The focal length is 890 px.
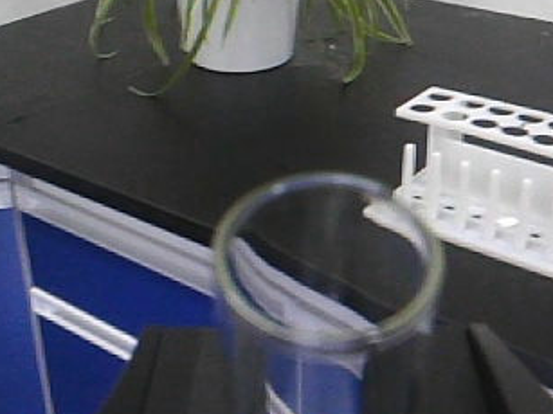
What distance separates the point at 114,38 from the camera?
124.3 cm

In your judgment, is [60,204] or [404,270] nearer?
[404,270]

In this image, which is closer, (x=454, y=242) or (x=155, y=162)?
(x=454, y=242)

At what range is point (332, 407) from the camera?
0.09 metres

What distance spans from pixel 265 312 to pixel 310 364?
10mm

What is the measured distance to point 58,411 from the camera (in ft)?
3.93

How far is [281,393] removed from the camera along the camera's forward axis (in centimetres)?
9.1

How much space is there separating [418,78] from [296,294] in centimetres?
102.6

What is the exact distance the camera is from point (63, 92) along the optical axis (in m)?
1.08

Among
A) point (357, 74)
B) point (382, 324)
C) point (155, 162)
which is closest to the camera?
point (382, 324)

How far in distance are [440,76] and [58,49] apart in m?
0.51

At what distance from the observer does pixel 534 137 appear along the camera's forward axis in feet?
2.41

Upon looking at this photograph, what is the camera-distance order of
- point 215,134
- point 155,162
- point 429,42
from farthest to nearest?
point 429,42
point 215,134
point 155,162

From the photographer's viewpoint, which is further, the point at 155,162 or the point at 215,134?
the point at 215,134

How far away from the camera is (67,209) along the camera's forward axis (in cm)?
98.5

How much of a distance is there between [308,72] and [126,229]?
0.34 m

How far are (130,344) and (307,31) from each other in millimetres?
515

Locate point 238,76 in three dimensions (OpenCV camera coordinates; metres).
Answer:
(-0.048, -0.165, 1.117)

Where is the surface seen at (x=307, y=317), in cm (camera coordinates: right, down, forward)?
(0.3, 1.2, 10.0)

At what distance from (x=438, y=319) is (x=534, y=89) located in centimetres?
50.8

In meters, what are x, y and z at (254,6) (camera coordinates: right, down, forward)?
(-0.026, -0.246, 1.079)

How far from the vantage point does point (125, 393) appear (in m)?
0.10

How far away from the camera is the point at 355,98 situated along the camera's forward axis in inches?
41.32
